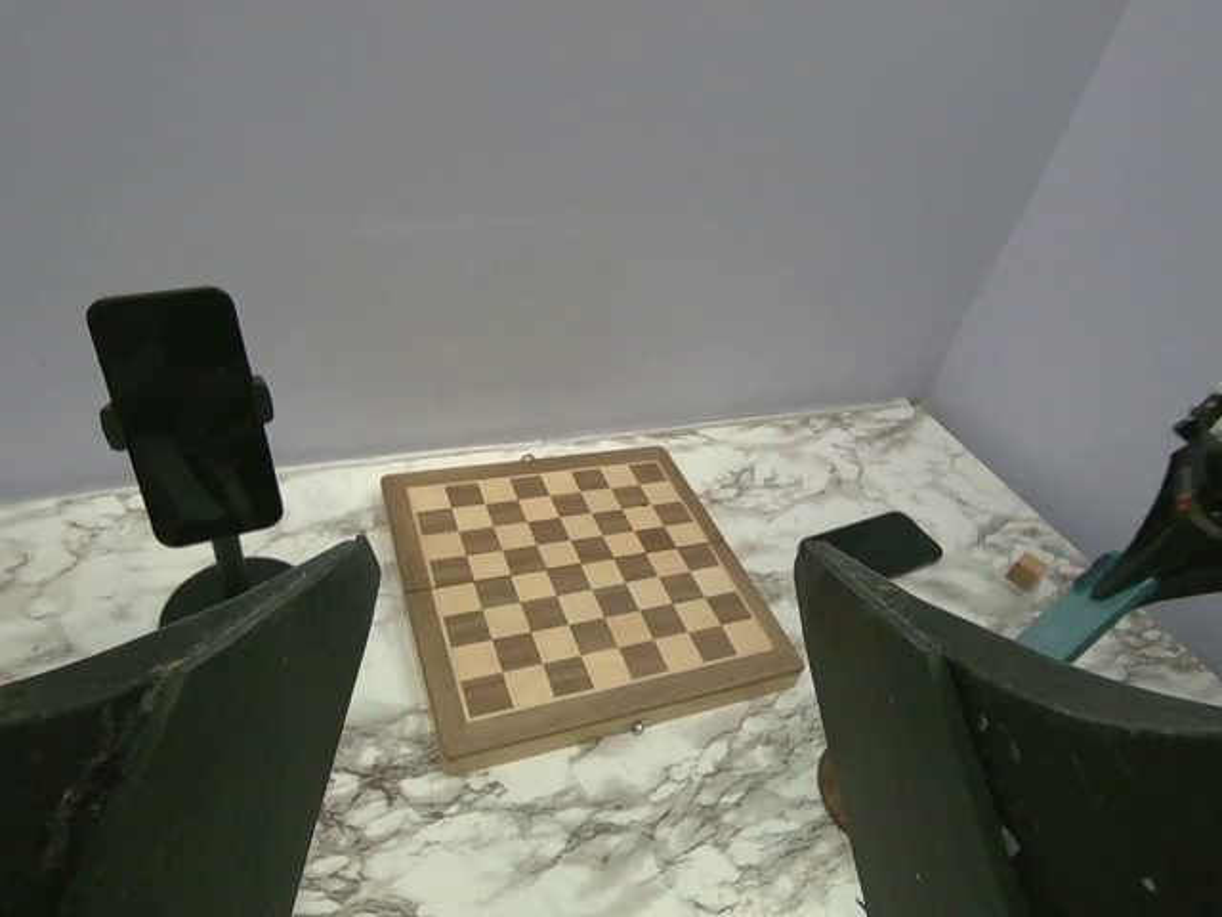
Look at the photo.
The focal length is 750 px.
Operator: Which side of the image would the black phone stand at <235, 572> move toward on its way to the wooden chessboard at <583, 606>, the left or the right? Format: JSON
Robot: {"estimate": "right"}
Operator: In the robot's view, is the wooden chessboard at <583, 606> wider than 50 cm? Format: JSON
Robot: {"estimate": false}
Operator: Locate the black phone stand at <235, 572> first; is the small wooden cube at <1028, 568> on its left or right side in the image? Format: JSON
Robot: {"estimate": "right"}
